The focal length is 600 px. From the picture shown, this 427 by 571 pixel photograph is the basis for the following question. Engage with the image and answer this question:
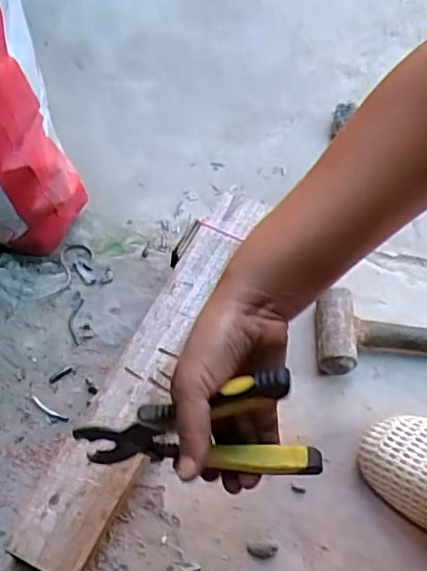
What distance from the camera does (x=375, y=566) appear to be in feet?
1.82

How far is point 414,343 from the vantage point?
68.2 centimetres

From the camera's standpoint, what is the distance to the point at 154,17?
102.2 cm

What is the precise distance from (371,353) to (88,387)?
31.5 cm

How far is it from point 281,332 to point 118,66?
68.9 centimetres

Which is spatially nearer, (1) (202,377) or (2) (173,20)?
(1) (202,377)

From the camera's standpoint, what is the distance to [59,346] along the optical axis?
2.119 ft

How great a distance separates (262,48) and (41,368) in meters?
0.67

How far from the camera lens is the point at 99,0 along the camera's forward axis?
1055mm

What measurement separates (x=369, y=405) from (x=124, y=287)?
0.994ft

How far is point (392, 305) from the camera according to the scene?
2.427ft

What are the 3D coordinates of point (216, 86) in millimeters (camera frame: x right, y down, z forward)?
(0, -299, 972)

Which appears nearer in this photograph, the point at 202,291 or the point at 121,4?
the point at 202,291

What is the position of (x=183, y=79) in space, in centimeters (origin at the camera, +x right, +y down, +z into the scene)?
(-5.0, -31.1, 96.9)

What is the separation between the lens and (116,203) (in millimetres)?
814

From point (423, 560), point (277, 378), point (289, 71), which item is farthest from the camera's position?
point (289, 71)

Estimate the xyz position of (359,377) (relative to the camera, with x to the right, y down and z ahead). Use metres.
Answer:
(0.159, 0.104, 0.681)

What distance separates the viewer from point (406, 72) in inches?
15.31

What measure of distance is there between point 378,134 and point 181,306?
30.6 cm

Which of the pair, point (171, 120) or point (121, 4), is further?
point (121, 4)

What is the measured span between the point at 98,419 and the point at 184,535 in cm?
13.9

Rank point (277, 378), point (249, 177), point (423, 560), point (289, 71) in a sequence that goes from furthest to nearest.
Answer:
point (289, 71) → point (249, 177) → point (423, 560) → point (277, 378)

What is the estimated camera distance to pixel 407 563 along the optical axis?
1.866 feet
